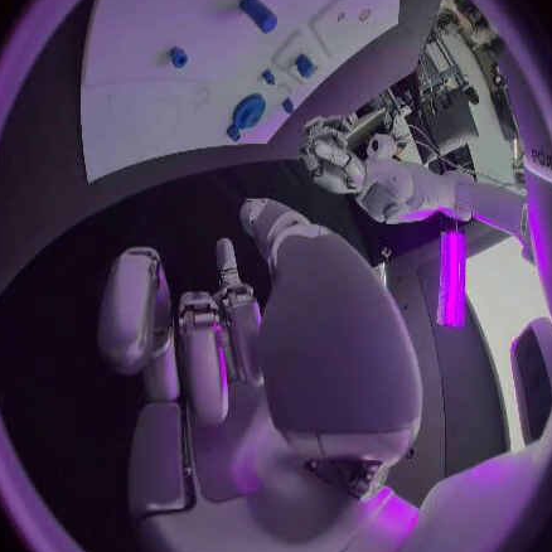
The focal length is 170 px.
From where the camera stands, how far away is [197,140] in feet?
0.73

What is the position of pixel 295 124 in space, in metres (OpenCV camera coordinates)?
(0.055, -0.333, 0.394)

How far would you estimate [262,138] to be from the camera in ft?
1.18

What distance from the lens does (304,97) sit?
0.29m

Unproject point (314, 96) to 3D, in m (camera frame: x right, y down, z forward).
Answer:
(0.090, -0.330, 0.301)

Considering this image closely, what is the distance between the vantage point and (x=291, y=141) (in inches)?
19.76

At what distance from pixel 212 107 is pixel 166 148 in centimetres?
7.9

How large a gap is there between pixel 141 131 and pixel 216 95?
0.335 ft

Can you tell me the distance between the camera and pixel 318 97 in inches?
12.37

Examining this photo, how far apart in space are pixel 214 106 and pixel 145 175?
0.14 meters

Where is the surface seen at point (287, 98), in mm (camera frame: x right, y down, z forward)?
(25, -277, 263)

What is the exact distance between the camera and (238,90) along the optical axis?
0.18 m

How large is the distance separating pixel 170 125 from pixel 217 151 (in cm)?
14.9

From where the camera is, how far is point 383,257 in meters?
2.55

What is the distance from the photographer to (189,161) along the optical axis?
262 mm

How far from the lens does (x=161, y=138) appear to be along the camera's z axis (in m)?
0.16
